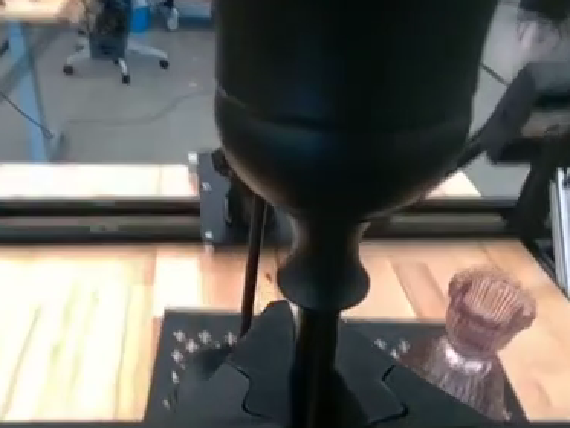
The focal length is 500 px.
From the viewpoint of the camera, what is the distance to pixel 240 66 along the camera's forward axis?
0.065 m

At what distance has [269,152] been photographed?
6.6cm

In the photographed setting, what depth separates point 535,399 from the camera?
0.469 metres

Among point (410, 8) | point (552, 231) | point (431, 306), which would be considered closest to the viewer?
point (410, 8)

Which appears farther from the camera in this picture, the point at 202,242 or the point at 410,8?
the point at 202,242

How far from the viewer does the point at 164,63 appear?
3242 millimetres

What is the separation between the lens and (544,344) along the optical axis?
53.1cm

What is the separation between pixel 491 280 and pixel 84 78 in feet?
10.497

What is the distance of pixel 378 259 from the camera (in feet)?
2.025

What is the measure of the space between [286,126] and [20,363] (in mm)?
460

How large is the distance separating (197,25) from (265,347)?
167.76 inches

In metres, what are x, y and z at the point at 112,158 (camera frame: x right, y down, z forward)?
(-0.818, -0.263, 2.309)

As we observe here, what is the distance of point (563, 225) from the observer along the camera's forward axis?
24.38 inches

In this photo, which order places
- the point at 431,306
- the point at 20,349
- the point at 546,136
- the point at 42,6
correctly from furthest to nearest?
the point at 42,6, the point at 431,306, the point at 20,349, the point at 546,136

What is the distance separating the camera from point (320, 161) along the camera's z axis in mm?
64

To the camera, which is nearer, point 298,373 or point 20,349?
point 298,373

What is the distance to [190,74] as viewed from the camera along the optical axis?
324.9cm

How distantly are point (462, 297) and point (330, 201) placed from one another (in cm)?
19.1

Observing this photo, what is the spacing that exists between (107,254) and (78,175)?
0.577ft

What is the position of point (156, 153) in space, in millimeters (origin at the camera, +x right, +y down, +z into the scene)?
(-624, -291, 2384)

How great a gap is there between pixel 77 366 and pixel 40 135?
195.0cm

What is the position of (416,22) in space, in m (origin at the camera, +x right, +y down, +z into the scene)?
(0.015, -0.021, 0.058)

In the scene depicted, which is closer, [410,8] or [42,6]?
[410,8]
